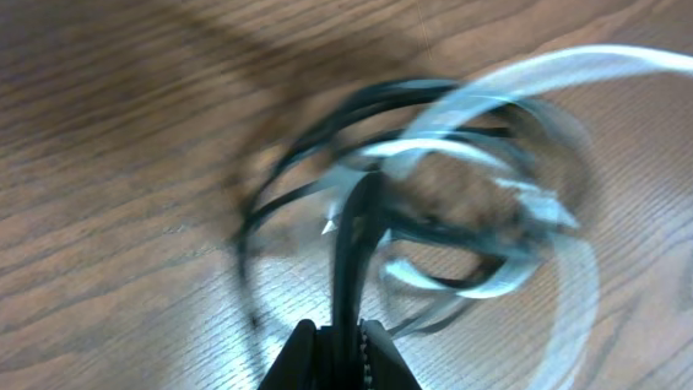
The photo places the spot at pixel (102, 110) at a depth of 18.4 cm.
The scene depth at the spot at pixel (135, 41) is 18.8 cm.
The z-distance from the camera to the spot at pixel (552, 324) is 27.3 cm.
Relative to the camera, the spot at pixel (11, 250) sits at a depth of 17.3 cm.
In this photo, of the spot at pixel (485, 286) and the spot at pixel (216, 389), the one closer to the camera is the spot at pixel (216, 389).
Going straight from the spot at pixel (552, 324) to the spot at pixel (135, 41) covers 30.4 cm.
